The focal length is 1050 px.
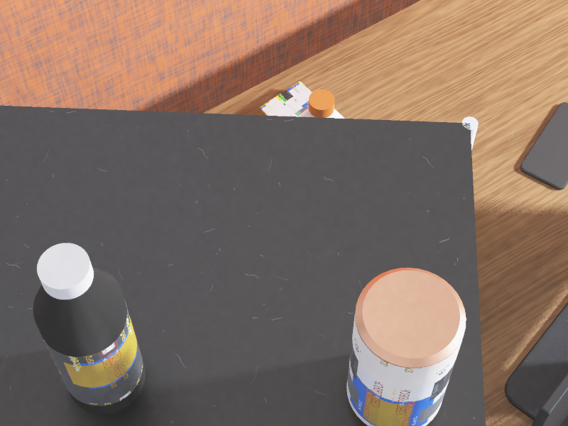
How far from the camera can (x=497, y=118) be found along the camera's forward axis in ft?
5.178

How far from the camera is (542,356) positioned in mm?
1365

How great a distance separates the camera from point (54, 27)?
153.7 cm

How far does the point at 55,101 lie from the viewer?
1.659m

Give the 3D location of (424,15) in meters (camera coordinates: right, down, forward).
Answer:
(0.225, -0.317, 1.687)

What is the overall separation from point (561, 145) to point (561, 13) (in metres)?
0.266

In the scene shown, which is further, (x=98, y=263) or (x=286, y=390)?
(x=98, y=263)

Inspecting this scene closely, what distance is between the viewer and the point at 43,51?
1.561m

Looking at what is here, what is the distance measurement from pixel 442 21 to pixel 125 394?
1122 mm

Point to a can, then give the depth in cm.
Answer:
(403, 347), 61.2 cm

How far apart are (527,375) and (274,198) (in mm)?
666

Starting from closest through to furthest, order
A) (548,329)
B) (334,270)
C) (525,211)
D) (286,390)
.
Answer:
(286,390), (334,270), (548,329), (525,211)

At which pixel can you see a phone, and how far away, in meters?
(550, 152), 1.536 meters

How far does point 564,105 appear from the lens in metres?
1.580

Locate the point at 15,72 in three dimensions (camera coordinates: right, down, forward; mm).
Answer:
(-398, -208, 1561)

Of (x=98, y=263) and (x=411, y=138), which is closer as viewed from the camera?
(x=98, y=263)

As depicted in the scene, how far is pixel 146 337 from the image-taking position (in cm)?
75.0

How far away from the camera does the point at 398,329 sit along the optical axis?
61.8 centimetres

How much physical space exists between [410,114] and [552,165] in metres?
0.221
